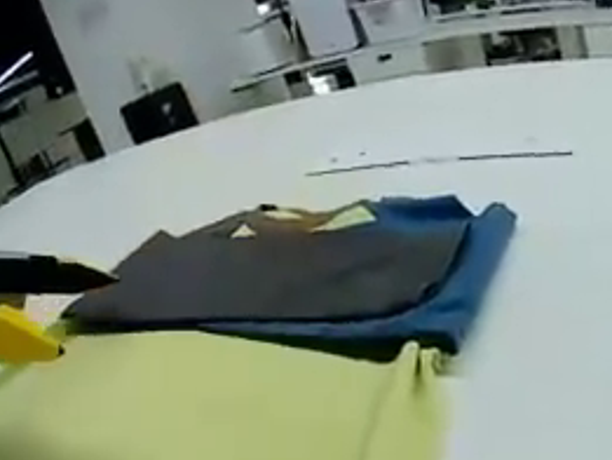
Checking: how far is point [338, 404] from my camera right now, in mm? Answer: 214
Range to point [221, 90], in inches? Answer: 112.9
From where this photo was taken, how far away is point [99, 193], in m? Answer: 0.949
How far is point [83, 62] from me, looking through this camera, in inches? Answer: 112.8
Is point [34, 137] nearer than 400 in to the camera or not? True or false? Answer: true
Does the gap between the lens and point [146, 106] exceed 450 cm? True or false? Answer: false
